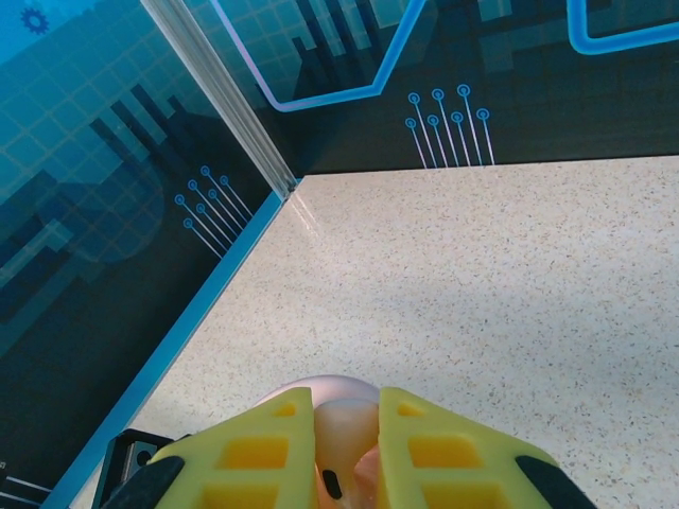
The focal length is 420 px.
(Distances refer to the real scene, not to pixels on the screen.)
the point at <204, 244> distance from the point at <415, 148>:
407mm.
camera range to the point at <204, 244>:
754mm.
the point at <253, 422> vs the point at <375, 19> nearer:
The point at <253, 422>.
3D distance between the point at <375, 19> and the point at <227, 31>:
262mm.
